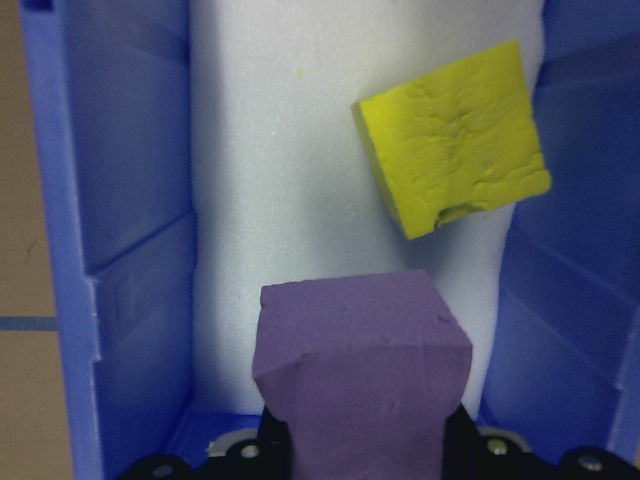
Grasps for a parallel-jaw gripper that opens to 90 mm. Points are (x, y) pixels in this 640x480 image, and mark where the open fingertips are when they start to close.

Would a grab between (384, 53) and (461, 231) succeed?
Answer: Yes

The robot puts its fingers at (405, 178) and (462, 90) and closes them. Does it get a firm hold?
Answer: No

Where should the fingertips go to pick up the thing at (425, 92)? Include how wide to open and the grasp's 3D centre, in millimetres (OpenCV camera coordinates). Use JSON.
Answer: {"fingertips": [[389, 56], [475, 224]], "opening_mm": 84, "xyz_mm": [49, -43, 205]}

